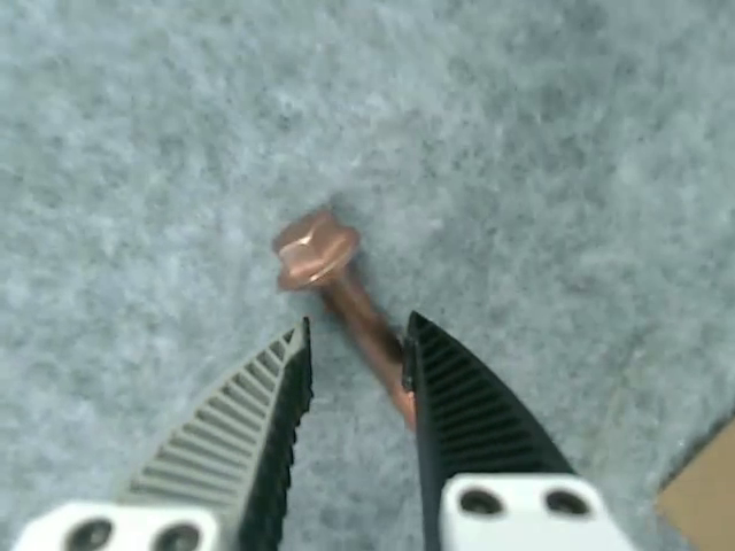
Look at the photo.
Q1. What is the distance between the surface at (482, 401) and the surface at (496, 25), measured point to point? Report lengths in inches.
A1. 3 in

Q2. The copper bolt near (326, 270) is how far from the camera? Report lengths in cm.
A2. 11 cm

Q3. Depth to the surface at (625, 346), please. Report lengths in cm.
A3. 14 cm

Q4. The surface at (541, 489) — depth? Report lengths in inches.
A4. 3 in

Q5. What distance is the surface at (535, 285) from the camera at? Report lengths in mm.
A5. 129 mm

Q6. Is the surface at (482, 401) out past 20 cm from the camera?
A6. no

